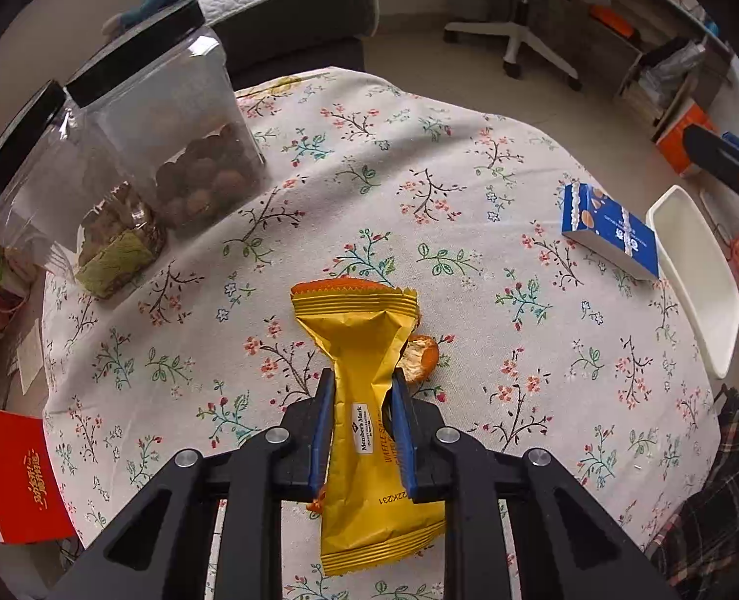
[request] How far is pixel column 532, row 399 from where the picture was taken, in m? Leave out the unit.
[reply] 0.154
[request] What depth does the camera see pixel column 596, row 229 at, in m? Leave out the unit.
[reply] 0.177
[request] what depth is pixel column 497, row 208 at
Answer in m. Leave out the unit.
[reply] 0.203
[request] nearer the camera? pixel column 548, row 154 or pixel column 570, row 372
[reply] pixel column 570, row 372
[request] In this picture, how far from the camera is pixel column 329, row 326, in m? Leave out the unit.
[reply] 0.128
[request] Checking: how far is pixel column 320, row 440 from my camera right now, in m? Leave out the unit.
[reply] 0.081
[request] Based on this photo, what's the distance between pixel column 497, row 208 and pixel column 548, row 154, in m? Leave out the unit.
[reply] 0.109
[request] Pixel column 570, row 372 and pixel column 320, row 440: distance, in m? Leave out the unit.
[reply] 0.165
